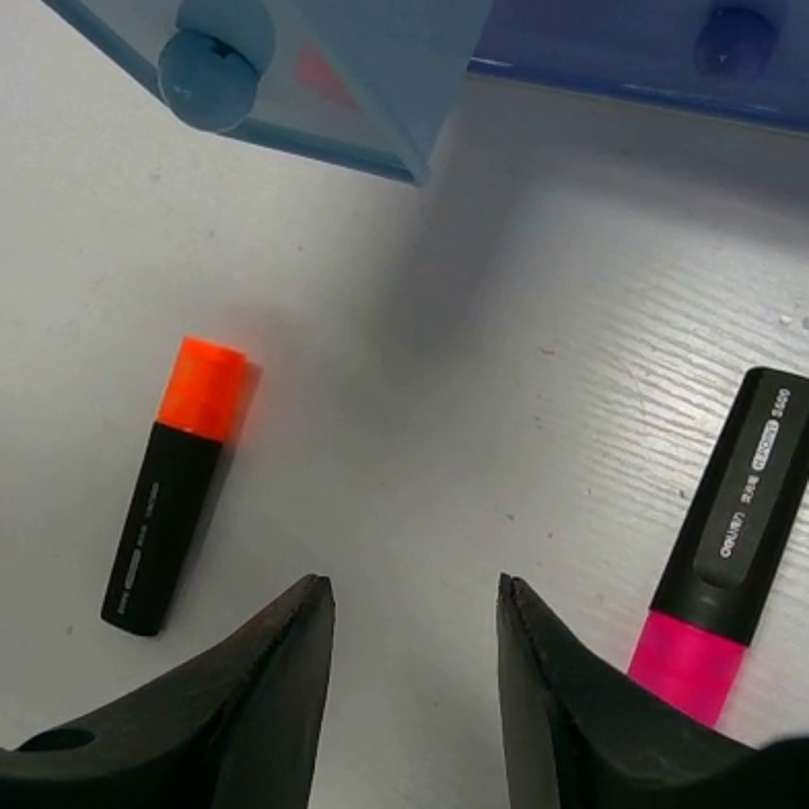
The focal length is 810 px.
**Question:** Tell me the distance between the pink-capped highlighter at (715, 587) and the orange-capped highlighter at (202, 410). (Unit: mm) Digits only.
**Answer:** 177

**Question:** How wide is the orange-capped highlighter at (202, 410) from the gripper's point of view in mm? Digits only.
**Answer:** 25

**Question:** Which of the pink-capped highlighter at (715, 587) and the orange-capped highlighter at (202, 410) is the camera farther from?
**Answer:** orange-capped highlighter

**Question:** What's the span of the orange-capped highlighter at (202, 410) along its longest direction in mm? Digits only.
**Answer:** 104

